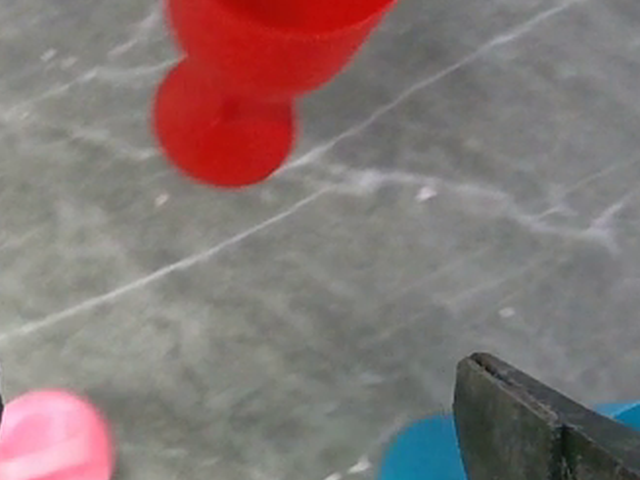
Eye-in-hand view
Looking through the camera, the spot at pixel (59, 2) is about 15 inches away.
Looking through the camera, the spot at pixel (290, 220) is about 16 inches away.
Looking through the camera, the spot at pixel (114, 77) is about 15 inches away.
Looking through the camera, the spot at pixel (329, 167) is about 16 inches away.
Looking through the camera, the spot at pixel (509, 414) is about 5 inches away.
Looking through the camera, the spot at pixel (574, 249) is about 17 inches away.
